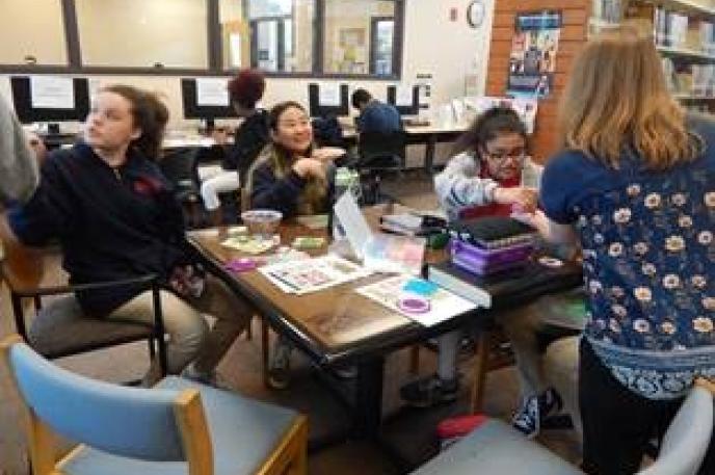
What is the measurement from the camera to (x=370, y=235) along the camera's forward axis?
1.67m

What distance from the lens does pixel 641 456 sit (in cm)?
124

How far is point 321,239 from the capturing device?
1.78 metres

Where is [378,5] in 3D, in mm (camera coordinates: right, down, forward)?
(235, -2560, 6375)

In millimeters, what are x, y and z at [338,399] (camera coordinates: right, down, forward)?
(-71, 600, 2135)

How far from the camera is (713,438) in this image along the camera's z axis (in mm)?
1128

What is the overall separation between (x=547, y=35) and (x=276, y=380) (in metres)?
3.25

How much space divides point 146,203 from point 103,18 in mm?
4161

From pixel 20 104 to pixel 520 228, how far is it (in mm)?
3822

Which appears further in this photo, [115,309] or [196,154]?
[196,154]

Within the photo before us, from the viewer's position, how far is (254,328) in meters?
2.71

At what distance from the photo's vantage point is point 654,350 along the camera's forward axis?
3.55 feet

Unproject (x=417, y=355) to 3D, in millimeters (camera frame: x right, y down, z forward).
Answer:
(246, 488, 2377)

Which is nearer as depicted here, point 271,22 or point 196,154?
point 196,154

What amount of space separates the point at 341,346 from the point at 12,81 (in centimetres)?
381

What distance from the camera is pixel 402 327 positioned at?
1.19 metres

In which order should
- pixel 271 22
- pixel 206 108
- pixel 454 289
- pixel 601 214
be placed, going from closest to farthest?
1. pixel 601 214
2. pixel 454 289
3. pixel 206 108
4. pixel 271 22

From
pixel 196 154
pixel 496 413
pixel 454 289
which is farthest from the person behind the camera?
pixel 196 154

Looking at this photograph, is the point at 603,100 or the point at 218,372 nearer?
the point at 603,100

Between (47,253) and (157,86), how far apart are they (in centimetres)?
339

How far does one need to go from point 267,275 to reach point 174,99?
3.94 meters

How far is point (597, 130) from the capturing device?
1122mm

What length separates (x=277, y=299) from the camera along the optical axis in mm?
1312
